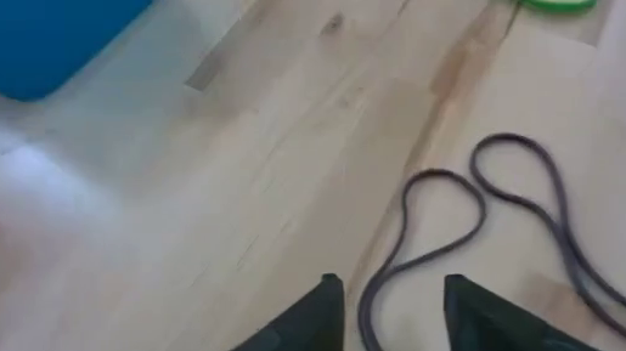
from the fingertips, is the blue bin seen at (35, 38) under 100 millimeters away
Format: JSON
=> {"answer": false}
